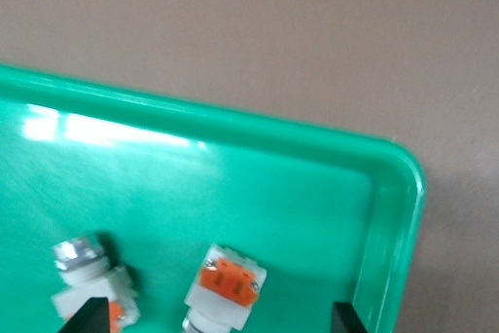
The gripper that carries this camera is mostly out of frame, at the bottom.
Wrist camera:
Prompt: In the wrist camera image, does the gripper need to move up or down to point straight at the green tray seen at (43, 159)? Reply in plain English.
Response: Go up.

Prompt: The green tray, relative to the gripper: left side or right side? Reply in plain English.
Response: Hmm, left.

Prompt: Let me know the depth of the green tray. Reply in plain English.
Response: The green tray sits about 25.1 centimeters away.

